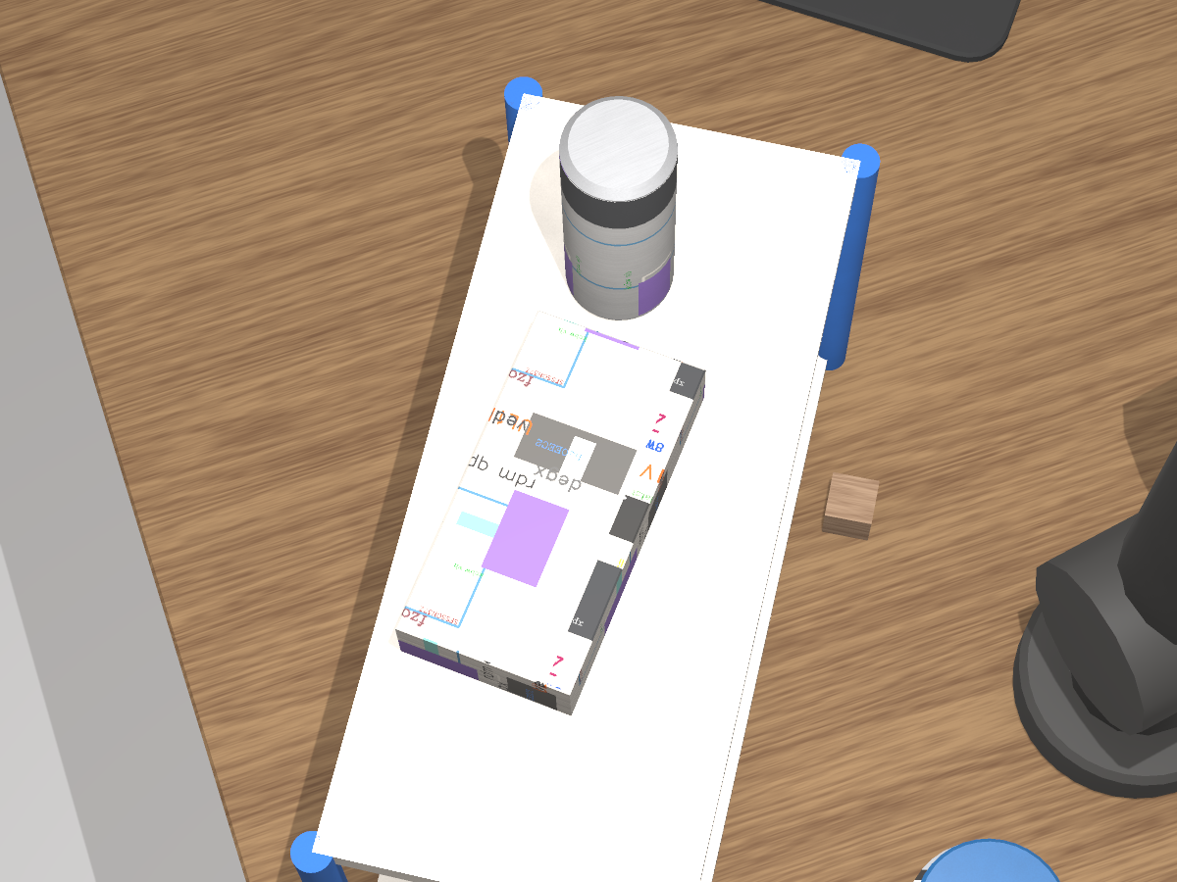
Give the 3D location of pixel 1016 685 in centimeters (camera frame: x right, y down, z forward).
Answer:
(23.3, 13.3, 148.0)

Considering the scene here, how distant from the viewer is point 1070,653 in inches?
54.35

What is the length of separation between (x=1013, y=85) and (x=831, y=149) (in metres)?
0.119

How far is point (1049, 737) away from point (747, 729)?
16.3 cm

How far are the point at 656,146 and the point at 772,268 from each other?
14.6 cm

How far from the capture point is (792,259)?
133.4 cm

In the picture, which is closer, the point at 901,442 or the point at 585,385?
the point at 585,385

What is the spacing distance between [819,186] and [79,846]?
1.255m

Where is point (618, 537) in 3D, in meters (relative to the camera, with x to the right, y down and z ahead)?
(0.014, 0.044, 1.243)

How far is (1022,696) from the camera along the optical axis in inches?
57.73

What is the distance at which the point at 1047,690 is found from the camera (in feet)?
4.788

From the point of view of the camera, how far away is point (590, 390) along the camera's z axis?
1271 mm

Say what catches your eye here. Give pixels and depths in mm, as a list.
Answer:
- box (552, 513): 1248 mm

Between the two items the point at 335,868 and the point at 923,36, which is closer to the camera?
the point at 335,868

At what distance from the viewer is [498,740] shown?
124.4 cm

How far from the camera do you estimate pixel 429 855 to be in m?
1.224

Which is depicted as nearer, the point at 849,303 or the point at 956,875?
the point at 956,875

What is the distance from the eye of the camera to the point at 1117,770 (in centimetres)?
144.2
